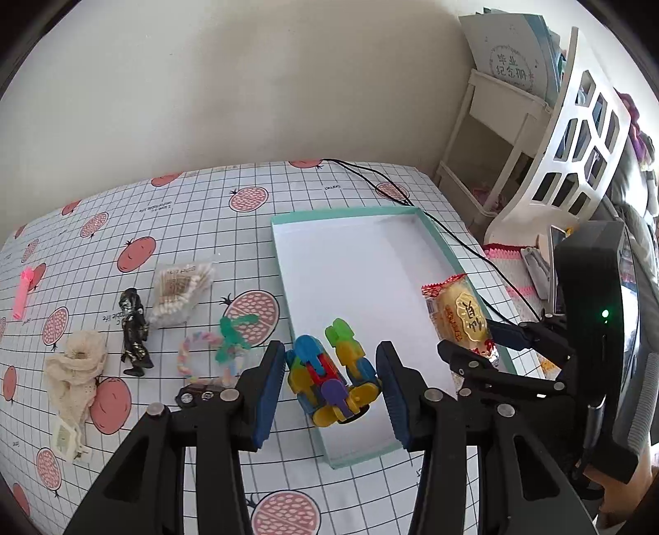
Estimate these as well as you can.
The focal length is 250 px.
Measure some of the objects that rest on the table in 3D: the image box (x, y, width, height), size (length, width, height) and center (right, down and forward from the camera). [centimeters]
- black figurine: [119, 288, 35, 89], [9.7, 5.8, 3.3], [-21.2, 6.6, 20.9] cm
- beaded bracelet: [177, 331, 47, 52], [5.5, 2.9, 2.7], [-12.8, 8.3, 21.3] cm
- green plastic toy: [215, 314, 44, 50], [5.7, 3.7, 2.0], [-9.3, 6.8, 23.5] cm

